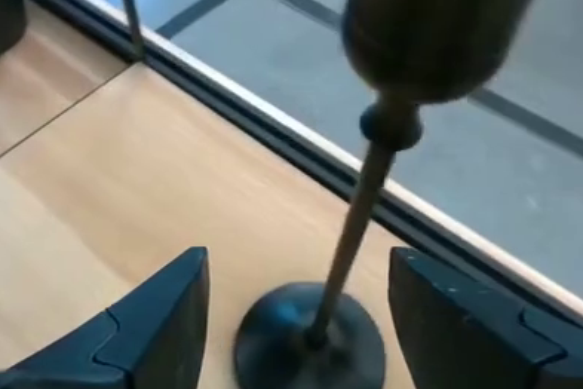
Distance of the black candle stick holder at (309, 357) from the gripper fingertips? Around 4.7 in.
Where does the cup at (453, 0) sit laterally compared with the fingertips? Right: 0.5 in.
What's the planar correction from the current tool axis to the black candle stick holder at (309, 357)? Right: 0.4 in, then down: 3.4 in.
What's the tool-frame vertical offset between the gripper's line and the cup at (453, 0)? Up: 2.2 in.
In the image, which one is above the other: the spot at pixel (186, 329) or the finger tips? The finger tips.
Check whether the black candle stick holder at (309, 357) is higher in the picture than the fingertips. No.
